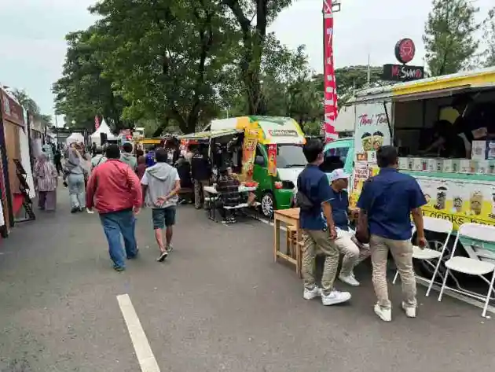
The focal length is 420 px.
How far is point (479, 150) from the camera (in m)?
4.85
